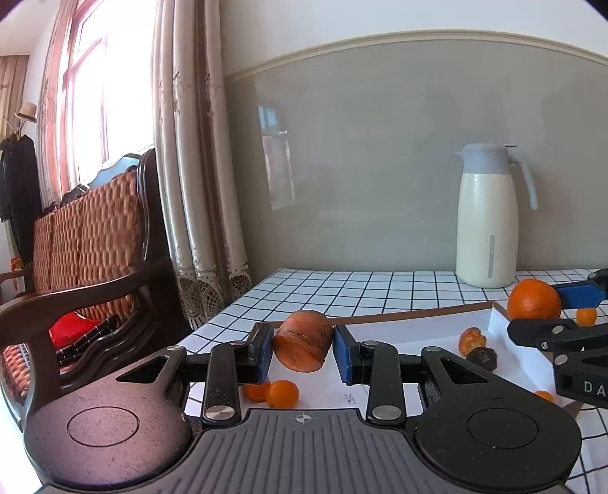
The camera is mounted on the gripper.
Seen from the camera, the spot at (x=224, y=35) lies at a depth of 64 cm.
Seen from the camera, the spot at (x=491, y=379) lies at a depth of 7 cm.
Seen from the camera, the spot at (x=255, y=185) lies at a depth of 73 cm.
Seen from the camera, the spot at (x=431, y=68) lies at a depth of 48 cm.
